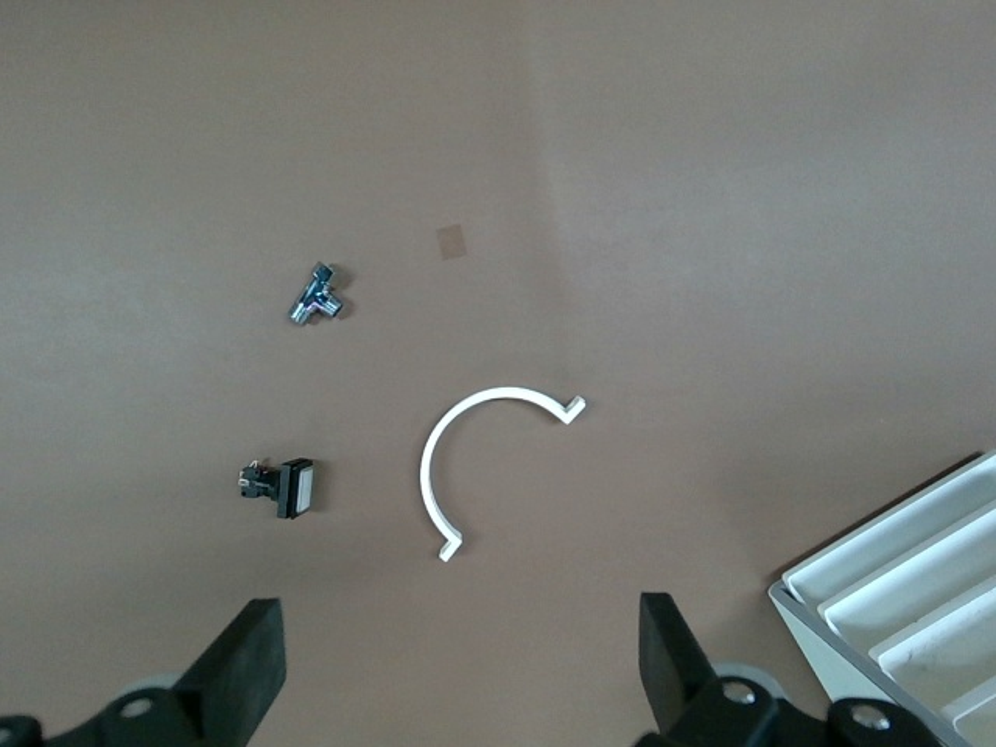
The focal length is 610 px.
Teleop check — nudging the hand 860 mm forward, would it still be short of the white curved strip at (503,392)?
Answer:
No.
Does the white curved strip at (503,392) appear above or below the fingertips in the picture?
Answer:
Above.
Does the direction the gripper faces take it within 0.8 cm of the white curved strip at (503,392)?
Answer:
No.
